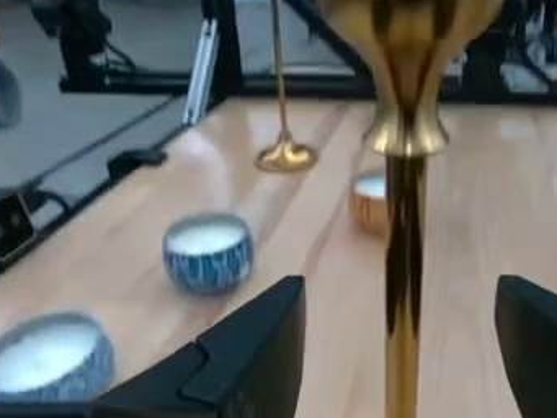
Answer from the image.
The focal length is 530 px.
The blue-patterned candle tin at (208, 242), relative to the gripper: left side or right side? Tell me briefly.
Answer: Easy: left.
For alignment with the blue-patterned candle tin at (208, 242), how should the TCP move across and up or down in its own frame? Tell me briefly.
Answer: It's 0.107 m left and 0.097 m down.
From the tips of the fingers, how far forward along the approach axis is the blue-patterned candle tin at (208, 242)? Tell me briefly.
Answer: Estimated 0.237 m.
